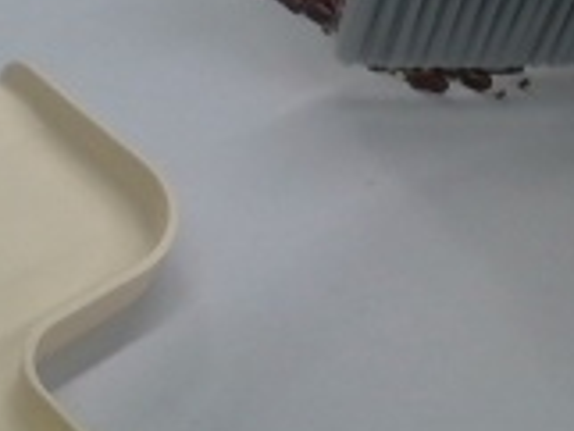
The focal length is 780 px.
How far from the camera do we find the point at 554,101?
37.8cm

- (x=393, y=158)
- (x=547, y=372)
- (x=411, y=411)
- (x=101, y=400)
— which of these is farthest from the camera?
(x=393, y=158)

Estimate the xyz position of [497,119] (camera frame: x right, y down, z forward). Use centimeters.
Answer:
(9.2, -4.3, 35.1)

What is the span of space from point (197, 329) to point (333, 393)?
0.136 ft

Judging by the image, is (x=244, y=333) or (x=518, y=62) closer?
(x=244, y=333)

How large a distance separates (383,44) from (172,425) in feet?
0.569

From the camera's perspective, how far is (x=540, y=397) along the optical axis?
0.783 feet

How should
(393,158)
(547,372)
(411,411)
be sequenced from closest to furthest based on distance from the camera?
(411,411)
(547,372)
(393,158)

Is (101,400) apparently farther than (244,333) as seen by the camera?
No

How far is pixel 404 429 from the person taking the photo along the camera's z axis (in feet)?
0.704

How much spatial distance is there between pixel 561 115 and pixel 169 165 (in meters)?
0.200

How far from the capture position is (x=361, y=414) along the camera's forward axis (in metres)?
0.213

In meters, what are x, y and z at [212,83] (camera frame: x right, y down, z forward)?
(-0.030, -0.053, 0.308)

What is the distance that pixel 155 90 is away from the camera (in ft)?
0.963

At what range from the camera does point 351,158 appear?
0.977ft

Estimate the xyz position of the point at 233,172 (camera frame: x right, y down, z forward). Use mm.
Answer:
(-19, -15, 272)

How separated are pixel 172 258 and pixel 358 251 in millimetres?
64

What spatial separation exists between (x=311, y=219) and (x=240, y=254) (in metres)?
0.034

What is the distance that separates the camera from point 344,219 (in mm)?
271

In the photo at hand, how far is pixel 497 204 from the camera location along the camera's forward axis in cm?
30.4

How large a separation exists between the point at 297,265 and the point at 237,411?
0.060 metres

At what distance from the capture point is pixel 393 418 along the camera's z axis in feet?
0.709

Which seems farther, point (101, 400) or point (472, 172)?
point (472, 172)
